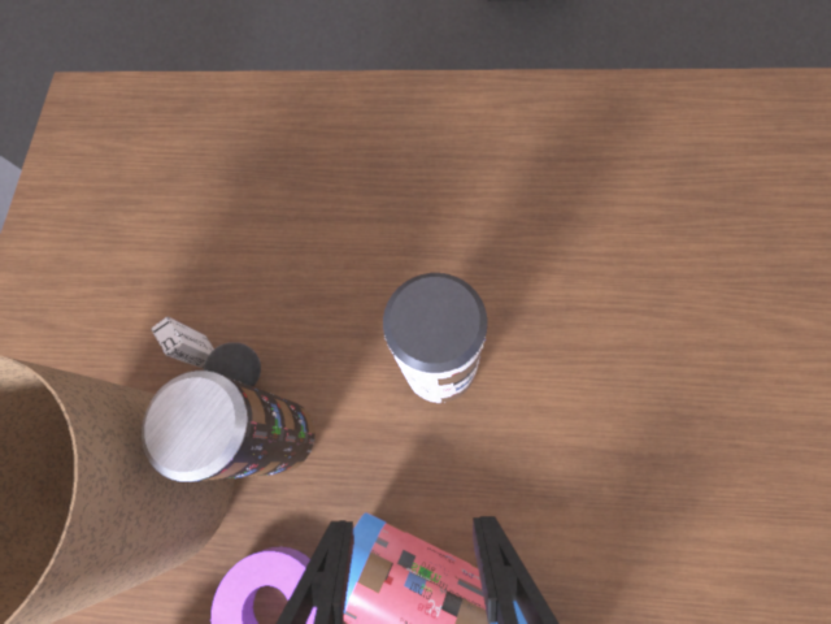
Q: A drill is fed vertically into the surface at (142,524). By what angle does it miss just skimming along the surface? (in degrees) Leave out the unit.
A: 1
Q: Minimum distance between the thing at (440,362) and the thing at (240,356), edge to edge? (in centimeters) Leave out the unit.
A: 10.7
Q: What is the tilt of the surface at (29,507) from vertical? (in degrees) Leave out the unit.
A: 2
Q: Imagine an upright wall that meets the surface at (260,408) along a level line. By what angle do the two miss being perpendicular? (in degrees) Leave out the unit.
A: 90
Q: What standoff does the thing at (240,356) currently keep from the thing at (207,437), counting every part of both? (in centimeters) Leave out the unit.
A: 1.2
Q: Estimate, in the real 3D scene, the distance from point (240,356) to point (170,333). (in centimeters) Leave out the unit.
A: 4.9
